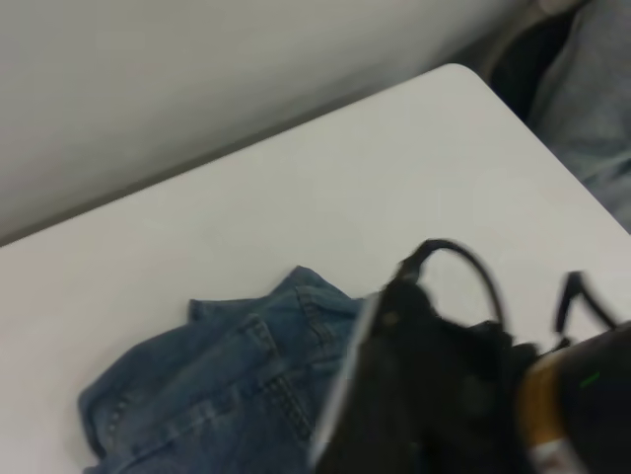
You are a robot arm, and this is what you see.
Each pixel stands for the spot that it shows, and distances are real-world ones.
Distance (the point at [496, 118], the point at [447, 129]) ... 66 millimetres.
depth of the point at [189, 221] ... 443 millimetres.
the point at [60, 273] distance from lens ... 393 millimetres.
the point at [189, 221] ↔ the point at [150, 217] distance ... 28 millimetres.
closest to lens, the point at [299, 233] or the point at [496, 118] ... The point at [299, 233].
